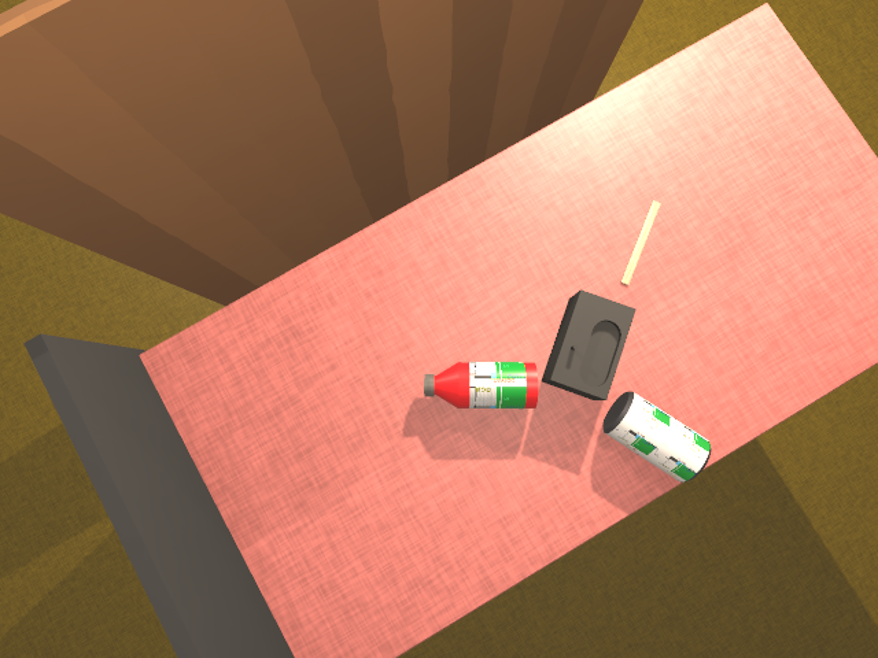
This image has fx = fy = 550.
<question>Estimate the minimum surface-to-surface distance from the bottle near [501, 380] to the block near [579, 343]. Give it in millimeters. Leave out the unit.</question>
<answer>14</answer>
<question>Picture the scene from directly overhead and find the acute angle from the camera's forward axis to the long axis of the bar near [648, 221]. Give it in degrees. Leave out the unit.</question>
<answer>26</answer>
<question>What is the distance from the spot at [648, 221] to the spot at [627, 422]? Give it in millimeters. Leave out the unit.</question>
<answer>295</answer>
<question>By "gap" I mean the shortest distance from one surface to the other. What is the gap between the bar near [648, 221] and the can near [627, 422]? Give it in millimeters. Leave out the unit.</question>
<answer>152</answer>
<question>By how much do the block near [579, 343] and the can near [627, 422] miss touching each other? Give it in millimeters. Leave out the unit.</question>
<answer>25</answer>
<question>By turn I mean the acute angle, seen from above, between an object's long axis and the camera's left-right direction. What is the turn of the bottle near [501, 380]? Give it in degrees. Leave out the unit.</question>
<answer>0</answer>
